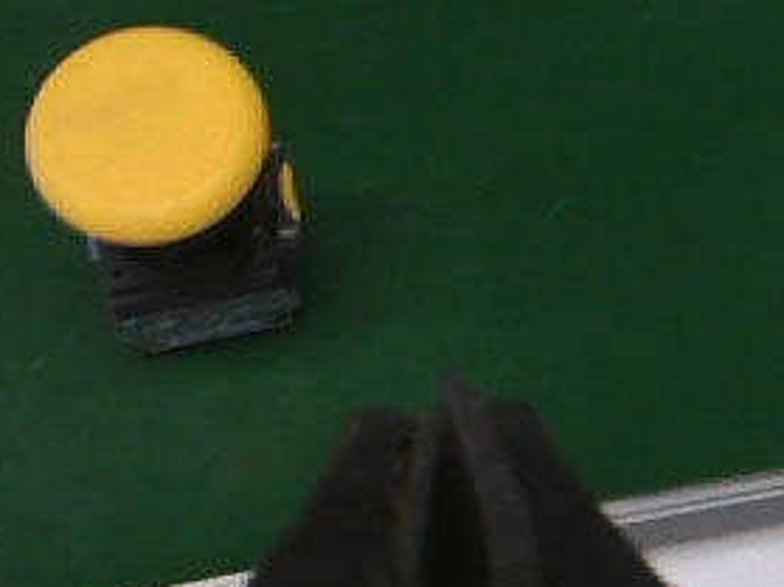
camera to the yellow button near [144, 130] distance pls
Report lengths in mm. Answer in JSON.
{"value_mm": 231}
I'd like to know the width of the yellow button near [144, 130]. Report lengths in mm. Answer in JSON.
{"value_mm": 39}
